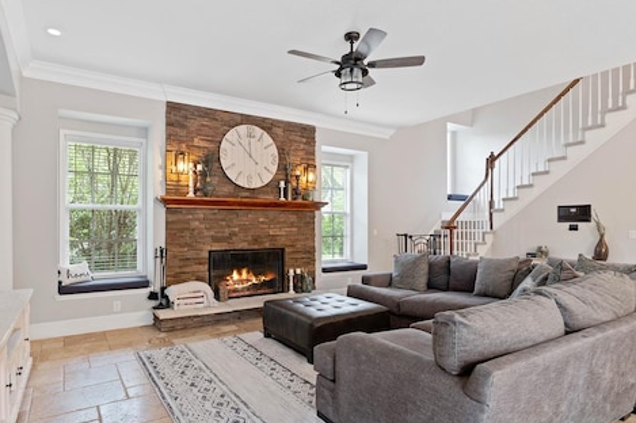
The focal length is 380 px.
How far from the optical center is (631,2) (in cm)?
307

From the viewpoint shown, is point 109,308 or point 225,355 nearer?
point 225,355

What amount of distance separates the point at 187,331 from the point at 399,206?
4406 mm

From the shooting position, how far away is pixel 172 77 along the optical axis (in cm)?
434

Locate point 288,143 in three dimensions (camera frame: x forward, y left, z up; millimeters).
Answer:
(5780, 472, 1028)

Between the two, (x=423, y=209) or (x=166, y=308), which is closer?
(x=166, y=308)

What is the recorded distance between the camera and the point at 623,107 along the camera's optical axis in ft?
18.7

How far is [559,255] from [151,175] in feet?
20.1

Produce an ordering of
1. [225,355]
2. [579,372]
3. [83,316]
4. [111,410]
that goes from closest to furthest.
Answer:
[579,372] < [111,410] < [225,355] < [83,316]

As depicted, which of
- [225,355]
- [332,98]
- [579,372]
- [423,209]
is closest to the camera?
[579,372]

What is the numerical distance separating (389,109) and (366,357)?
14.6 ft

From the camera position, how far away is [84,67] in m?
3.98

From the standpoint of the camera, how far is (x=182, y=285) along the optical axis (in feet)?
15.0

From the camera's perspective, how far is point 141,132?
4.84 meters

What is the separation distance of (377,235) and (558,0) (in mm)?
4360

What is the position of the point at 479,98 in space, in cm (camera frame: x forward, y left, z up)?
(519, -207, 146)

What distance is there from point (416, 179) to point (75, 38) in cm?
582

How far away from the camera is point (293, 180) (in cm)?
577

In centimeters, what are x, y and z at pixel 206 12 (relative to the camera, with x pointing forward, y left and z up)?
(301, 89, 157)

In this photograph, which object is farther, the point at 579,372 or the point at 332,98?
the point at 332,98

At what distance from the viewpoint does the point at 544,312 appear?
1.86 meters

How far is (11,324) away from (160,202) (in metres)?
2.68

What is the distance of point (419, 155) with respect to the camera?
7473mm
